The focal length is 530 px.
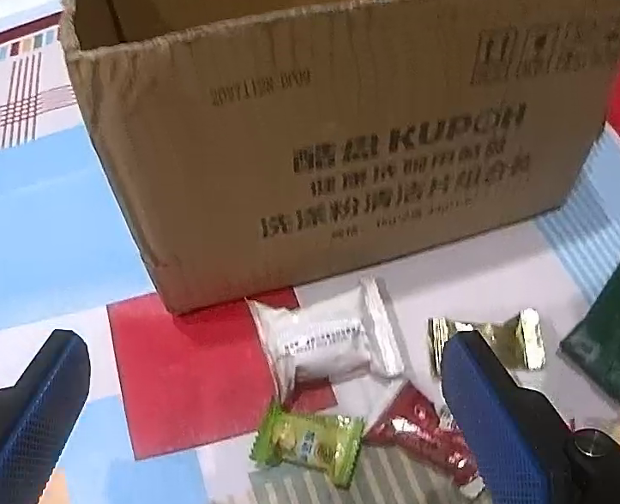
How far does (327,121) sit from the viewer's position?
7.06 inches

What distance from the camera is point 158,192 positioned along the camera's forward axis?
18.3 cm

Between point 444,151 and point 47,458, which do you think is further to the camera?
point 444,151

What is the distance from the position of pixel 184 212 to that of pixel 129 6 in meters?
0.144

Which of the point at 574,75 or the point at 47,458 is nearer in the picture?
the point at 47,458

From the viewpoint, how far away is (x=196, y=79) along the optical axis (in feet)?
0.492

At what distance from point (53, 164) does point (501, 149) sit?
27.8cm

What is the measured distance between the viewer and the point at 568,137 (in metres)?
0.231

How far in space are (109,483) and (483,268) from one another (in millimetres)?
215

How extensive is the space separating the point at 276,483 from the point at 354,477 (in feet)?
0.111

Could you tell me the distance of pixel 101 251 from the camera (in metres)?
0.283

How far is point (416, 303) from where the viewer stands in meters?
0.264

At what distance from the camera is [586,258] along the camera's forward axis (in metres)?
0.274

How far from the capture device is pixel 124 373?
24.3cm

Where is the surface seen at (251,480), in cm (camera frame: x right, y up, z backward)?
(-2.4, -10.1, -21.6)

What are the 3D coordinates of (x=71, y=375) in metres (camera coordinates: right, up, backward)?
(-0.050, -0.027, -0.102)

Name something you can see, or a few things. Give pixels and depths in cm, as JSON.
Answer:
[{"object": "white pack", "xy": [328, 343], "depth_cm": 22.6}, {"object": "gold wrapper", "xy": [511, 341], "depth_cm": 24.1}, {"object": "green candy", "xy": [310, 441], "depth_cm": 21.4}, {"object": "red sachet", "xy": [430, 437], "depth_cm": 20.9}]

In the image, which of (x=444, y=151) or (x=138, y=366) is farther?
(x=138, y=366)
